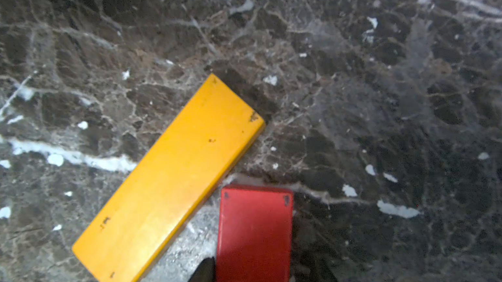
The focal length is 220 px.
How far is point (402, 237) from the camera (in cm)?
9.8
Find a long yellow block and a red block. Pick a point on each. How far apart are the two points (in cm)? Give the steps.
Long yellow block: at (216, 128), depth ≈ 8.8 cm
Red block: at (253, 259), depth ≈ 8.5 cm
Gap in the image plane ≈ 5.0 cm
Depth gap = 8.8 − 8.5 = 0.3 cm
Total distance = √(gap in the image plane² + depth gap²) = √(5.0² + 0.3²) = 5.0 cm
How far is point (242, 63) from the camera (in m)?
0.10
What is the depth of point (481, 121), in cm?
9.8
